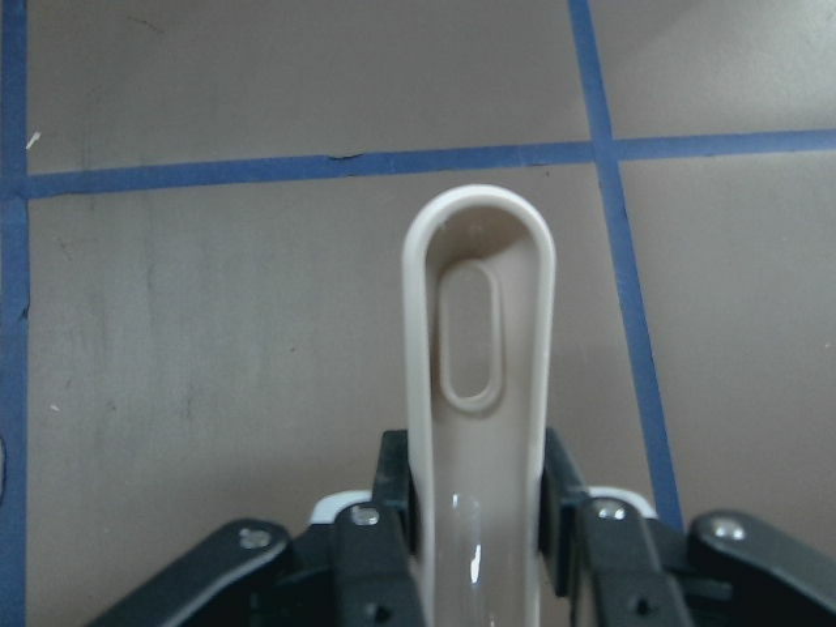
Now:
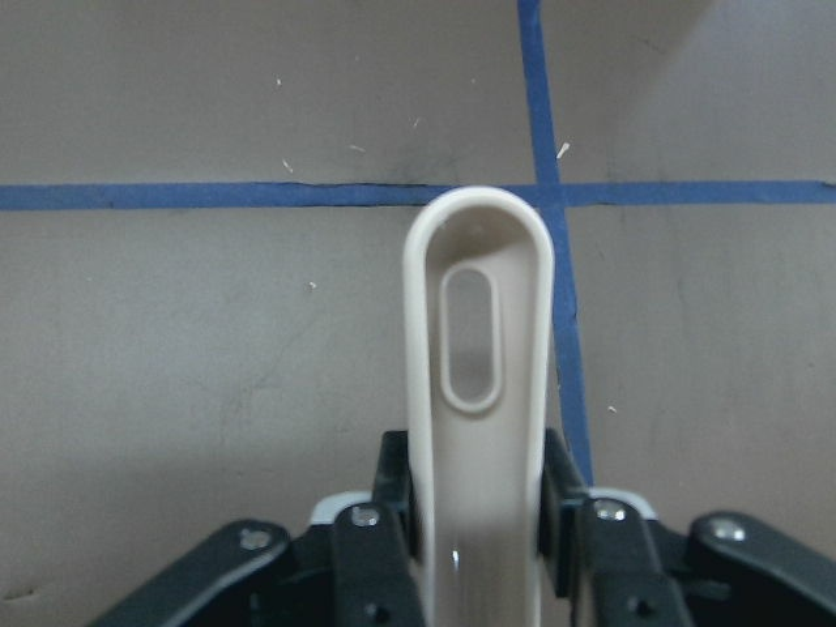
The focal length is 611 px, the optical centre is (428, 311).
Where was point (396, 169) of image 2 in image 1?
out of view
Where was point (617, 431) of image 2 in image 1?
[58, 432]
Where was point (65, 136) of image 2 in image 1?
out of view
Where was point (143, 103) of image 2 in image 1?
out of view
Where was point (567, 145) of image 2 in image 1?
[38, 135]
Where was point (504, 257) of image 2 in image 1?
moved
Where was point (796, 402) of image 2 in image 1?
[270, 391]
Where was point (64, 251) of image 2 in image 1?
out of view
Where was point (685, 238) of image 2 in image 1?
[161, 224]
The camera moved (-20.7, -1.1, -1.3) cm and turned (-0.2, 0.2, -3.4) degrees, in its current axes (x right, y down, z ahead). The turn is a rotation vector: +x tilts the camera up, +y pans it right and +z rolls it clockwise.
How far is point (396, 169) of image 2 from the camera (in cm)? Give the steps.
Match in image 1: out of view, so can't triangulate
Depth by eye: about 24.2 cm
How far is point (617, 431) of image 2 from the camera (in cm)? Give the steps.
Match in image 1: (58, 432)
Lens distortion: small
With the camera's turn undone = (58, 432) rotated by (0.2, -0.2, 3.4) degrees = (49, 408)
Disparity in x = 49 - 617 = -568 px
Pixels from centre = 49 - 428 = -379 px
Depth = (focal length * move right - pixels from centre * move ahead) / disparity = (611 * (-20.7) - (-379) * (-1.3)) / (-568) = (-12647.7 - 492.7) / (-568) = -13140.4 / (-568) = 23.1 cm
